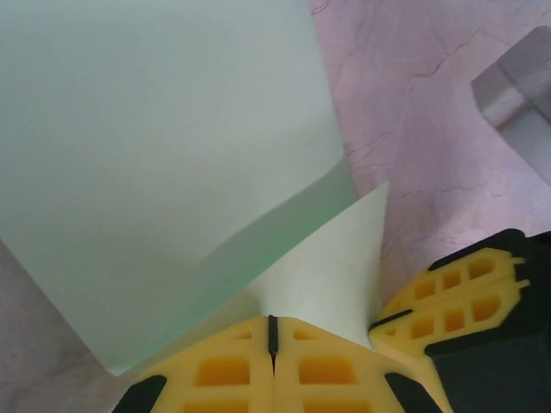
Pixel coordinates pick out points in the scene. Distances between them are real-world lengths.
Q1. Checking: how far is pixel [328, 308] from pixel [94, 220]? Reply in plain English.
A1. Looks like 3.5 in.

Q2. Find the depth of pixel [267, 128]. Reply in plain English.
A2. 4.1 in from the camera.

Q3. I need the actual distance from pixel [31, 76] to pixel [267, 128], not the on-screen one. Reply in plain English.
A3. Looks like 2.3 in.

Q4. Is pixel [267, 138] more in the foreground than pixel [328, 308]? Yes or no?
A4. yes

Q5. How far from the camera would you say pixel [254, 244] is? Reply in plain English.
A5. 4.2 in from the camera.

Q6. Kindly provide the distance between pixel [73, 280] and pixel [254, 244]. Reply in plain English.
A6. It's about 1.9 in.

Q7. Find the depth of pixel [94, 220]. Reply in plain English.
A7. The depth is 3.0 in.

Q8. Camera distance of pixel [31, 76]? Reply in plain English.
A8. That's 2.6 in.

